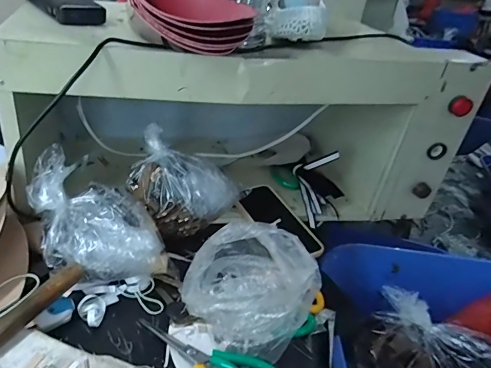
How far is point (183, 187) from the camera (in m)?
0.540
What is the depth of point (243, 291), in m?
0.383
